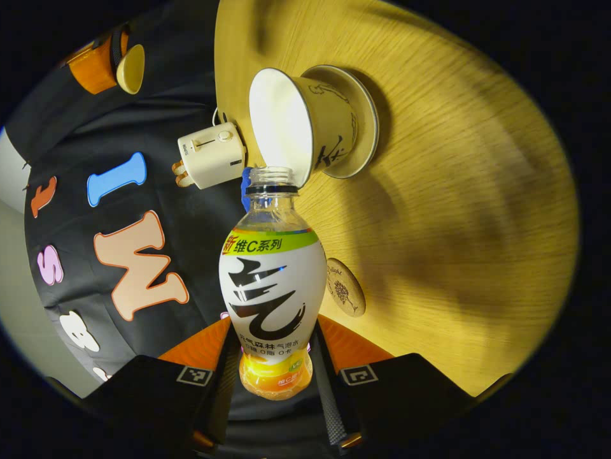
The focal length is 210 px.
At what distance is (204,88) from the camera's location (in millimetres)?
574

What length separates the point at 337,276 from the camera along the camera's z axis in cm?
26.1

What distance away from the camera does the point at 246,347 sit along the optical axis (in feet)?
0.309

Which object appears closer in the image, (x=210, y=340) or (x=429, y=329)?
(x=210, y=340)

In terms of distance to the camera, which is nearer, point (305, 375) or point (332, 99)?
point (332, 99)

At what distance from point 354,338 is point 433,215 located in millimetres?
90

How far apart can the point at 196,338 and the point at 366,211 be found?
0.509 feet

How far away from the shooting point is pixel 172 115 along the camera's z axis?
60.9 centimetres

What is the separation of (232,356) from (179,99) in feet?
3.284

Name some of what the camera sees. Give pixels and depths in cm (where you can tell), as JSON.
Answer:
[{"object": "water bottle", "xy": [272, 287]}, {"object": "coaster", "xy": [345, 287], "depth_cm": 25.1}]

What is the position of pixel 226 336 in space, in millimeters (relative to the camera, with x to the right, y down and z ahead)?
(-43, 70, 95)

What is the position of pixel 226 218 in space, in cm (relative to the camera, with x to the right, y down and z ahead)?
(-26.2, -4.3, 63.8)

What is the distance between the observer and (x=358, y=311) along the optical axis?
0.250 meters

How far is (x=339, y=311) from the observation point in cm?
32.9

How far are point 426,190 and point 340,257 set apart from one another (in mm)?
155

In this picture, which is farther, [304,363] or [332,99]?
[304,363]

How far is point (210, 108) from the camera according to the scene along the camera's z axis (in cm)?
67.6

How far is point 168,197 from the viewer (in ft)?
1.934
